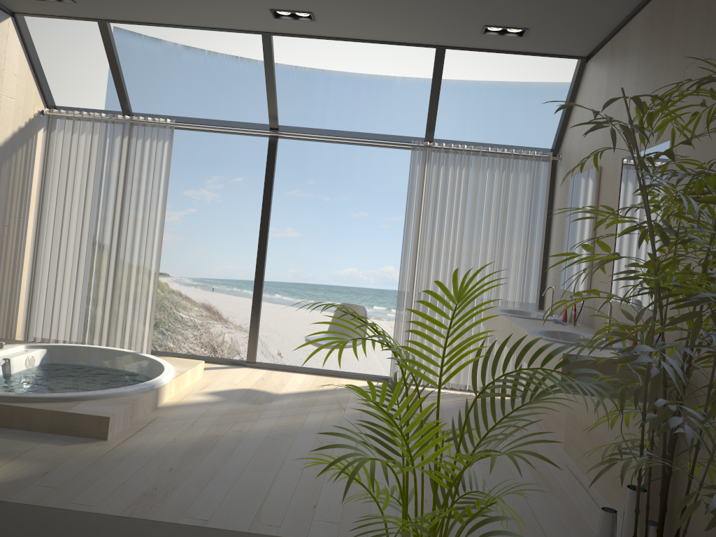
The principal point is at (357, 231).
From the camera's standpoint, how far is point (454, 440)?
173 cm

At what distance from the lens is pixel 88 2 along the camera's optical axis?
458cm

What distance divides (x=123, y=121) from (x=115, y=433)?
3.02 metres

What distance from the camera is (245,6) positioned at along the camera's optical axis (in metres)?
4.35

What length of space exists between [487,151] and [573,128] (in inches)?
28.1

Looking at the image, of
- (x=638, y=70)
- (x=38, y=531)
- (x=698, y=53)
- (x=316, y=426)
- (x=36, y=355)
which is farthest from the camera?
(x=36, y=355)

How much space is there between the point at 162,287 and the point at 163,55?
549 cm

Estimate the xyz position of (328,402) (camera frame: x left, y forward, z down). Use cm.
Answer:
(22, 452, 125)

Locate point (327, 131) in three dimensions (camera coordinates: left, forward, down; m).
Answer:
(0.27, 5.50, -0.89)

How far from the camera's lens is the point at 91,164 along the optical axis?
18.0 ft

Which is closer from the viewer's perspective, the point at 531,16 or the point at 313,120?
the point at 531,16

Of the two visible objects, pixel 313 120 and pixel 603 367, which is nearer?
pixel 603 367

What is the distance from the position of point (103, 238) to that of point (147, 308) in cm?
73

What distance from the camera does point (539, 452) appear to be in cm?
383

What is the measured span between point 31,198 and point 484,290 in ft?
16.7

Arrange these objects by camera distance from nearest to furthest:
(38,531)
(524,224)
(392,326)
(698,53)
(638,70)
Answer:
(38,531)
(698,53)
(638,70)
(524,224)
(392,326)

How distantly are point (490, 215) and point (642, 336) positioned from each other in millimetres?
2320

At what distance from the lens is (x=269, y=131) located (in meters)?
5.49

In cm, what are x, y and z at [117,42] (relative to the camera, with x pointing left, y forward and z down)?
(545, 1404, -429)

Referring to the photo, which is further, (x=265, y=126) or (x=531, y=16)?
(x=265, y=126)

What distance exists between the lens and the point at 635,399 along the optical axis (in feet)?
5.38

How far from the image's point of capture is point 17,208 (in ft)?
17.4

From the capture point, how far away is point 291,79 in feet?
51.5
